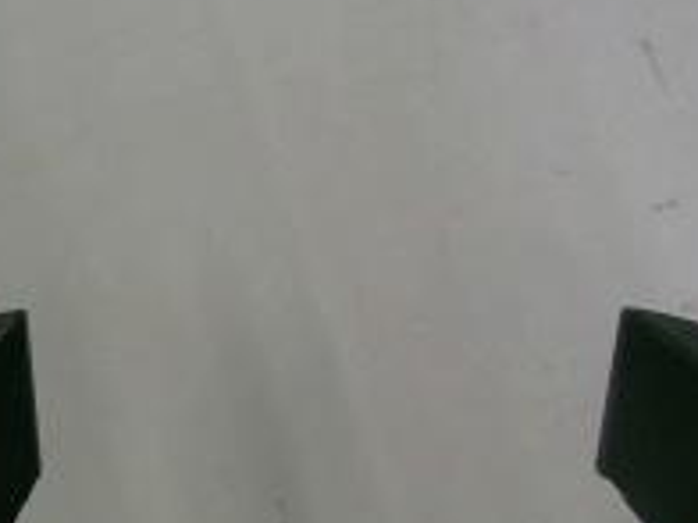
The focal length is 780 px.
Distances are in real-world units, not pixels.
The straight-line distance between the spot at (275,136) and the spot at (414,197) is four centimetres.
The spot at (176,158) lies at roughly twenty centimetres from the camera.
From where the picture was taken, the spot at (48,314) is about nineteen centimetres away.
The camera's distance to the spot at (414,197) comes out to twenty-one centimetres.
Taking depth into account, the spot at (436,19) and the spot at (48,314) are thirteen centimetres apart.
distance from the spot at (176,158) to the spot at (226,254) is roughly three centimetres
Measured from the camera, the spot at (436,19) is twenty-two centimetres away.
